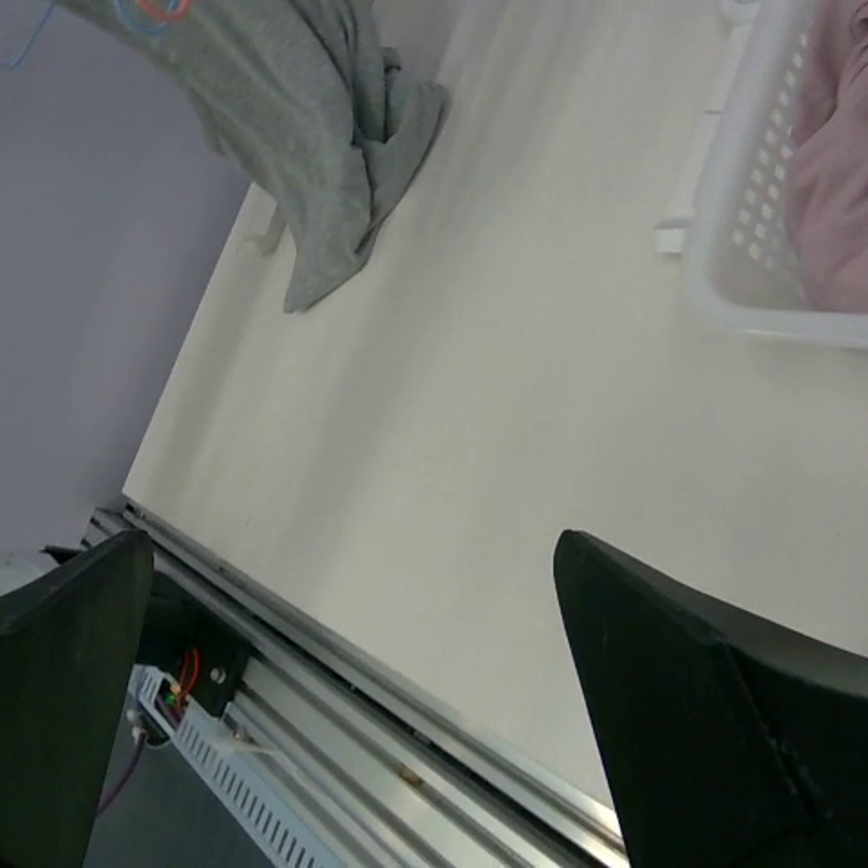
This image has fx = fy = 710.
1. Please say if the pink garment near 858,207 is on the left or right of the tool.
Right
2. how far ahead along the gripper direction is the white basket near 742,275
17.8 centimetres
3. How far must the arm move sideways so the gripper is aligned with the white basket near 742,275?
Right 17.3 centimetres
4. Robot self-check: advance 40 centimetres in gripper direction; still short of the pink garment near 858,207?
No
